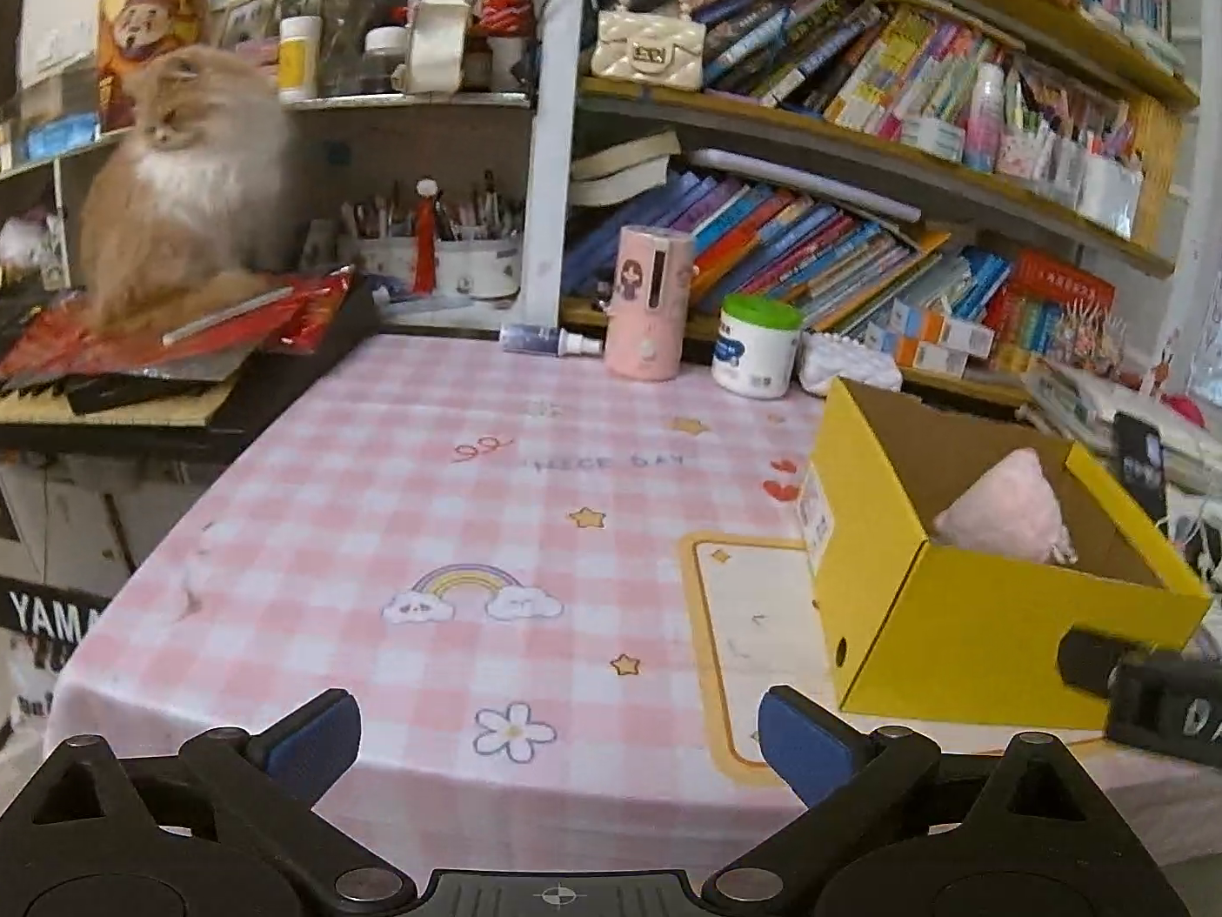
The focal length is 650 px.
If the image is given a quarter turn clockwise, would the green lid near <759, 312> end up below or above the cat near <184, 210>?
Below
To centre the yellow-edged cardboard box near <933, 630>, which direction would be productive to pan, right or left?
Right
